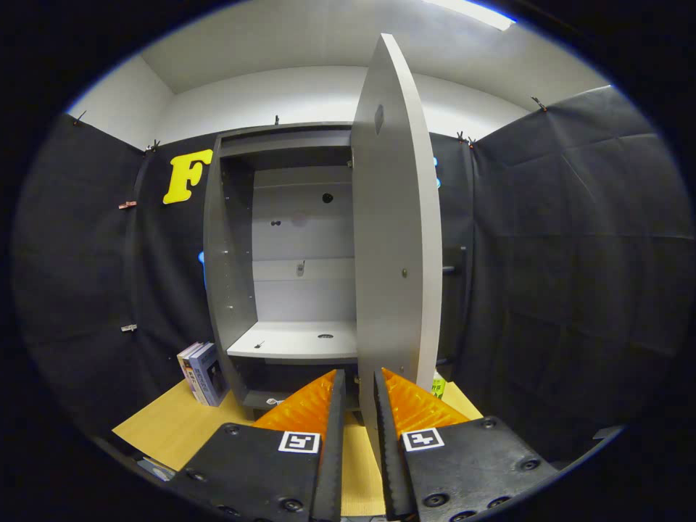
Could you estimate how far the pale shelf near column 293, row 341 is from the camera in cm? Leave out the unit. 57.3
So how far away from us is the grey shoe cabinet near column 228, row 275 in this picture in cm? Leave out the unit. 56.2
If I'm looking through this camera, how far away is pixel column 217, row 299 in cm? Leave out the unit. 48.2
